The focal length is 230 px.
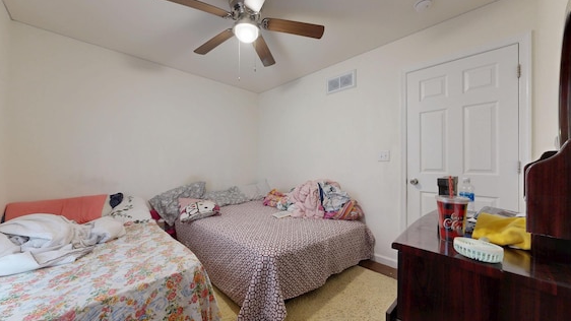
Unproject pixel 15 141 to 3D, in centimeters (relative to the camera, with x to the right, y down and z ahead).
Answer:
(-249, -17, 202)

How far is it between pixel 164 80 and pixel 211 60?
721 millimetres

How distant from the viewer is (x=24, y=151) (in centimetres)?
206

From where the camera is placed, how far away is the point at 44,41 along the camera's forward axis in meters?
2.15

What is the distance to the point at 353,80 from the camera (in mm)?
2738

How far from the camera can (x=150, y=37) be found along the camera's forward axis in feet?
7.45

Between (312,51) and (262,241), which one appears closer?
(262,241)

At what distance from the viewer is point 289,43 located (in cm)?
239

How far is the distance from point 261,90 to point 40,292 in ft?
11.5

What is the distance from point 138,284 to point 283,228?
128 cm

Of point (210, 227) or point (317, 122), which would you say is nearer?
point (210, 227)

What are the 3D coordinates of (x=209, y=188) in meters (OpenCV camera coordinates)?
(-1.16, 0.43, 3.40)

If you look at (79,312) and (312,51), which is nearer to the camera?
(79,312)

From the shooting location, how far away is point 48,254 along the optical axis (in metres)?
1.35

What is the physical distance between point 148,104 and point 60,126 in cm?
88

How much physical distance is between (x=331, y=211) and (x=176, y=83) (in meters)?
2.63

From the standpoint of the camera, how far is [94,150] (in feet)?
8.00

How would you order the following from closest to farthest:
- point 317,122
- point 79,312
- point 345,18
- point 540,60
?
point 79,312 → point 540,60 → point 345,18 → point 317,122

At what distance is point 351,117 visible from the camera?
2769mm

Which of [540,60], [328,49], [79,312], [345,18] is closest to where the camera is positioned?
[79,312]

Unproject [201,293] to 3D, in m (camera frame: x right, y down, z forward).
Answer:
(-0.50, 0.79, 1.33)

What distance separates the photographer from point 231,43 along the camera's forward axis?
240 cm

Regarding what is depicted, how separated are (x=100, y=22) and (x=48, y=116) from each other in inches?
41.5
